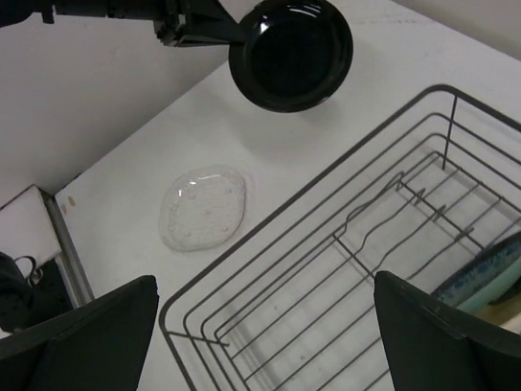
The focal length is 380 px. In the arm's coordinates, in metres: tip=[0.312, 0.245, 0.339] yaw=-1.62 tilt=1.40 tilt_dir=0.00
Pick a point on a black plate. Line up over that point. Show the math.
Black plate: pixel (292, 61)
Going straight down, the gripper lands at: (354, 388)
Gap right in the image: about -0.020 m
Gap up in the image: about 0.347 m
Image right, in the arm's axes = (cos(yaw), sin(yaw)) = (cos(-1.62), sin(-1.62)) = (-0.049, -0.999)
Image up, in the arm's axes = (-sin(yaw), cos(yaw)) = (0.999, -0.049)
Move = gap right * image right + gap up * image up = -0.020 * (-0.049, -0.999) + 0.347 * (0.999, -0.049) = (0.348, 0.003) m
Target = tip + move = (0.312, 0.245) + (0.348, 0.003) = (0.660, 0.248) m
Length of the move = sqrt(0.348^2 + 0.003^2) = 0.348 m
Lined up before the move (within 0.02 m)? 0.348 >= 0.02, so no
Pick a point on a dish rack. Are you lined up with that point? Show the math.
Dish rack: pixel (273, 337)
Going straight down, the gripper lands at: (354, 388)
Gap right in the image: about -0.092 m
Gap up in the image: about 0.063 m
Image right, in the arm's axes = (cos(yaw), sin(yaw)) = (cos(-1.62), sin(-1.62)) = (-0.049, -0.999)
Image up, in the arm's axes = (-sin(yaw), cos(yaw)) = (0.999, -0.049)
Move = gap right * image right + gap up * image up = -0.092 * (-0.049, -0.999) + 0.063 * (0.999, -0.049) = (0.067, 0.089) m
Target = tip + move = (0.312, 0.245) + (0.067, 0.089) = (0.379, 0.334) m
Length of the move = sqrt(0.067^2 + 0.089^2) = 0.111 m
Lined up (within 0.02 m)? 0.111 >= 0.02, so no
